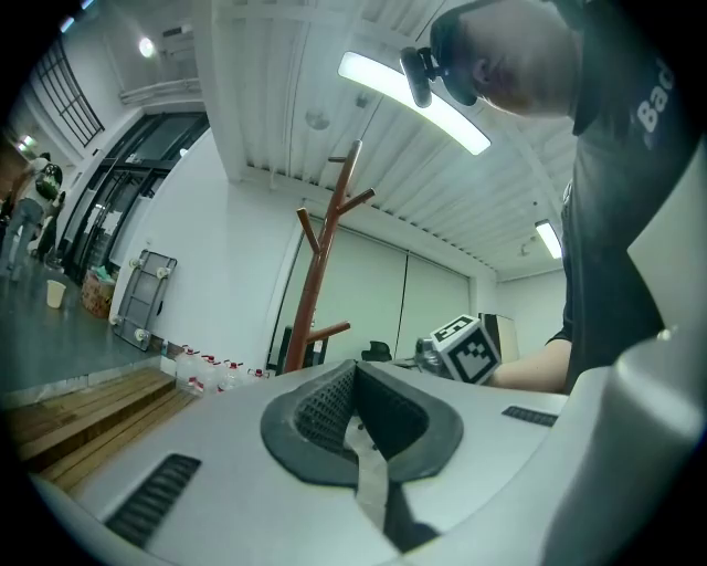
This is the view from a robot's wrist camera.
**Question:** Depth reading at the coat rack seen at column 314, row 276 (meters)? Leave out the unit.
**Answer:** 0.32

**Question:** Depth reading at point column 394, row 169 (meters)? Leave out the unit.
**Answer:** 1.68

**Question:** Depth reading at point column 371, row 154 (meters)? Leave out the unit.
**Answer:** 1.55

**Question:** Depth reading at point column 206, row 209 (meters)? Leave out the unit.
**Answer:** 1.66

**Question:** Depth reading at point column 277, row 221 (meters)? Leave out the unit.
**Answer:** 2.02

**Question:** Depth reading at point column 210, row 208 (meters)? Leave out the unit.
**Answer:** 1.69

